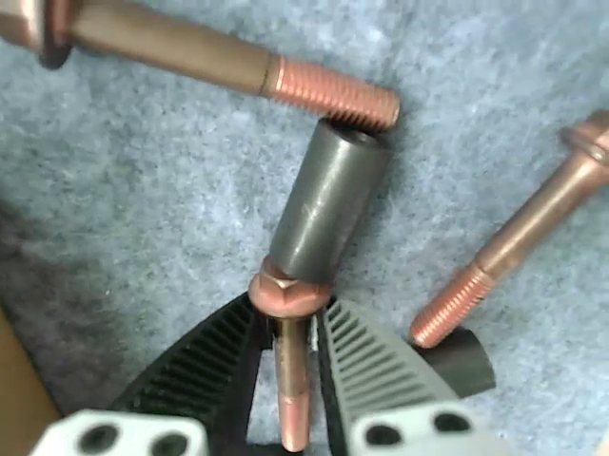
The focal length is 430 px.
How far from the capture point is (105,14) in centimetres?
7.3

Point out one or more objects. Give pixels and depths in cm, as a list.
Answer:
- dark sleeve (328, 203): 9.0 cm
- copper bolt (292, 381): 12.0 cm

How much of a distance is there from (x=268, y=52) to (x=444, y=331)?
0.288ft

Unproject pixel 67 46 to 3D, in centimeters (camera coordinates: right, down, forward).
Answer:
(-4.1, -3.2, 7.5)

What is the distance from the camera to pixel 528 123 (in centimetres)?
10.2

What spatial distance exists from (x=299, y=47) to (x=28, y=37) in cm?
4.8

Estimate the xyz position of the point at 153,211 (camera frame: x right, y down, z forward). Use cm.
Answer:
(-3.6, -0.4, 10.2)

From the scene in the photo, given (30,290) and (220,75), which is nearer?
(220,75)

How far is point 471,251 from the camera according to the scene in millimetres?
118

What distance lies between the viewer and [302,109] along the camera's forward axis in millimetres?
95

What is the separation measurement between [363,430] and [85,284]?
78 millimetres

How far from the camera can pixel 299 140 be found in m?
0.10

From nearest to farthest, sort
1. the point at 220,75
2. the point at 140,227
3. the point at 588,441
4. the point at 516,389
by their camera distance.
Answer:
the point at 220,75
the point at 140,227
the point at 516,389
the point at 588,441

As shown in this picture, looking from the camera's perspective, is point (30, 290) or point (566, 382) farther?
point (566, 382)

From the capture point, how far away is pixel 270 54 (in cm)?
8.3

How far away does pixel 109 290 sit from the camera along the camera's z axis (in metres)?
0.11

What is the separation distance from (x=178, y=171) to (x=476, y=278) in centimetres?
8.0

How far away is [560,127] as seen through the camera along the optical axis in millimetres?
104
